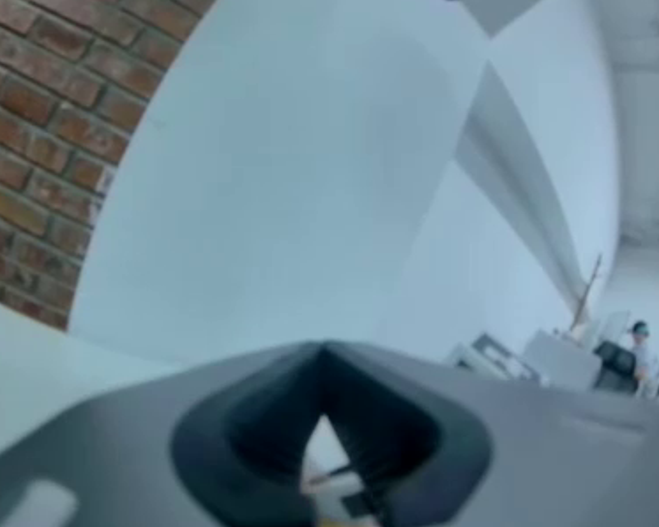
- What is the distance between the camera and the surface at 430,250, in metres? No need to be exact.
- 0.74 m
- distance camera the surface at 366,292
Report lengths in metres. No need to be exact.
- 0.41 m
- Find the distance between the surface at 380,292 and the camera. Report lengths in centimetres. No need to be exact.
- 42 cm
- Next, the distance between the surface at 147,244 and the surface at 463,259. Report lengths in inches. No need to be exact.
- 34 in
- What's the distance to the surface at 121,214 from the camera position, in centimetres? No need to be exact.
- 23 cm
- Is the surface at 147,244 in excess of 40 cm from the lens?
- no
